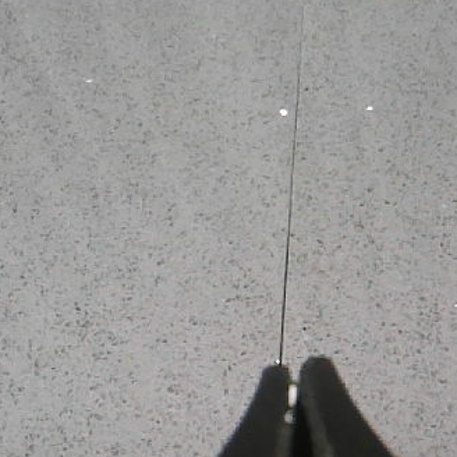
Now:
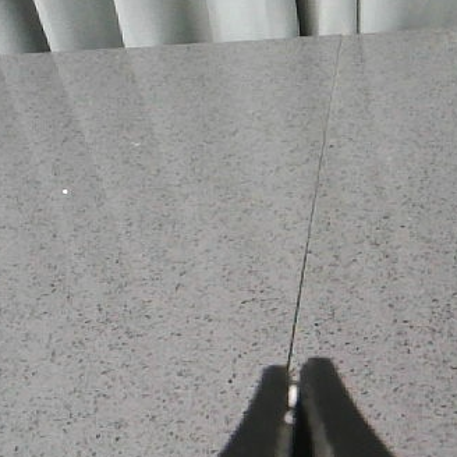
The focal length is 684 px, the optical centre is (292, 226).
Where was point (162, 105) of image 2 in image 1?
[111, 21]
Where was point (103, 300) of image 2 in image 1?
[80, 297]
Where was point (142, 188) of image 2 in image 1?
[104, 145]
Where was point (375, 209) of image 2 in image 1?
[358, 179]
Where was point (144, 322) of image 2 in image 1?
[127, 325]
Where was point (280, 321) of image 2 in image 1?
[267, 324]
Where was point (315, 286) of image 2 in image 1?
[300, 280]
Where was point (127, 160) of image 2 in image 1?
[81, 104]
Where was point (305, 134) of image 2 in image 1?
[277, 71]
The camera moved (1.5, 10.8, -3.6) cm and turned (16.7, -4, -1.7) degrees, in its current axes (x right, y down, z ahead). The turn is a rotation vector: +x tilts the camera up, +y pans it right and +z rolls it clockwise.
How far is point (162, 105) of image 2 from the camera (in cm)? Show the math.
Same point in image 1: (111, 21)
Lens distortion: small
With the camera's turn undone = (111, 21) rotated by (-16.7, 4, 1.7) degrees = (171, 223)
Disparity in y = 223 - 105 = 118 px
Pixels from centre = 223 - 226 = -3 px
Depth = (focal length * move down - pixels from centre * move ahead) / disparity = (684 * 10.8 - (-3) * (-3.6)) / 118 = (7387.2 - 10.8) / 118 = 7376.4 / 118 = 62.5 cm
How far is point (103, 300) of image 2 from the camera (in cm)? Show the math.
Same point in image 1: (80, 297)
Lens distortion: small
With the camera's turn undone = (80, 297) rotated by (-16.7, 4, 1.7) degrees = (113, 501)
Disparity in y = 501 - 300 = 201 px
Pixels from centre = 501 - 226 = 275 px
Depth = (focal length * move down - pixels from centre * move ahead) / disparity = (684 * 10.8 - 275 * (-3.6)) / 201 = (7387.2 - (-990)) / 201 = 8377.2 / 201 = 41.7 cm
